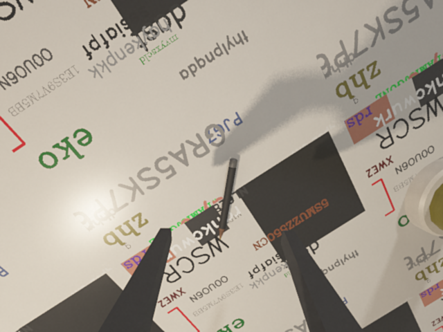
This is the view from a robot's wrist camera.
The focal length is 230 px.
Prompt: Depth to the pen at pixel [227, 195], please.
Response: Approximately 0.227 meters

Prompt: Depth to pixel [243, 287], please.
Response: Approximately 0.267 meters

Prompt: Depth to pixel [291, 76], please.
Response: Approximately 0.213 meters

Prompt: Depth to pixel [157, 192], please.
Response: Approximately 0.224 meters

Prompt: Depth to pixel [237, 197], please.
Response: Approximately 0.237 meters

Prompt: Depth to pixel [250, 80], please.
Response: Approximately 0.209 meters

